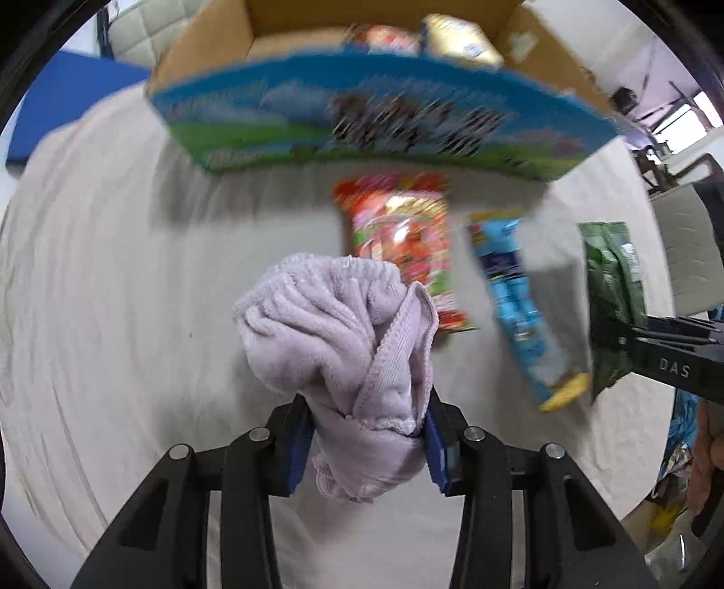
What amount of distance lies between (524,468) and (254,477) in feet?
0.263

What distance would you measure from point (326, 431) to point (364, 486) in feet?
0.100

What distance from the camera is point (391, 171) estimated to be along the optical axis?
0.616 ft

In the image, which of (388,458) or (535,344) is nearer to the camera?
(388,458)

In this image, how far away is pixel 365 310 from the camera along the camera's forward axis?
0.101 meters

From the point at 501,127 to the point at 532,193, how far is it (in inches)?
3.37

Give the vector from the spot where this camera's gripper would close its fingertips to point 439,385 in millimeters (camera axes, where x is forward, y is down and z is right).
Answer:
(40, 18, 46)

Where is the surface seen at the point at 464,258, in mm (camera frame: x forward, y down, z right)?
(184, -32, 67)

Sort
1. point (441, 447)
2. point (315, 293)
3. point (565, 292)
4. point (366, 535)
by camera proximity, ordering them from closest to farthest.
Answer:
point (441, 447) → point (315, 293) → point (366, 535) → point (565, 292)

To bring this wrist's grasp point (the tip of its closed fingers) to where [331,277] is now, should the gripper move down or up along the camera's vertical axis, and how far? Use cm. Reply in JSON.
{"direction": "up", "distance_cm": 4.5}

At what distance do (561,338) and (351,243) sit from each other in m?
0.181

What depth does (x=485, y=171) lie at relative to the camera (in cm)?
19.8

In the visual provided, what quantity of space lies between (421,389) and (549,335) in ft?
0.483

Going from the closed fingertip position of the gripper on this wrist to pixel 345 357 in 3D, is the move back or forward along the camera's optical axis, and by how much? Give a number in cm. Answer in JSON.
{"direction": "back", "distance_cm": 3.9}

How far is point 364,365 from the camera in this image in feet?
0.300

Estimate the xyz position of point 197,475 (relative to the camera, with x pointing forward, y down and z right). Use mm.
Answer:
(60, 51, -52)

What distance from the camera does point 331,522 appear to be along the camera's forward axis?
0.491 feet

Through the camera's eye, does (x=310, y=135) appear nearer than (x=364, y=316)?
No

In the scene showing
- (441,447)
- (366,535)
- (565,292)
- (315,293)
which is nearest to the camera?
(441,447)

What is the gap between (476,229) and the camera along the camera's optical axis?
0.185 metres

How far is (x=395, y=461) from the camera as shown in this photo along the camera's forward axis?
0.307 ft

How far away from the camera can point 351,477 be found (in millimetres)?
100

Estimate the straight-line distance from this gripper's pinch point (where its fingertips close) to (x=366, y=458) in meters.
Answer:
0.043

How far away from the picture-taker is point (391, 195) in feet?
0.558

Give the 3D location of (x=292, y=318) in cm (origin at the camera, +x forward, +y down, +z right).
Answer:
(9.4, 0.5, -2.6)

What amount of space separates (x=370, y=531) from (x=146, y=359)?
0.204 meters

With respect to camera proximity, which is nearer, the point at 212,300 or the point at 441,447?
the point at 441,447
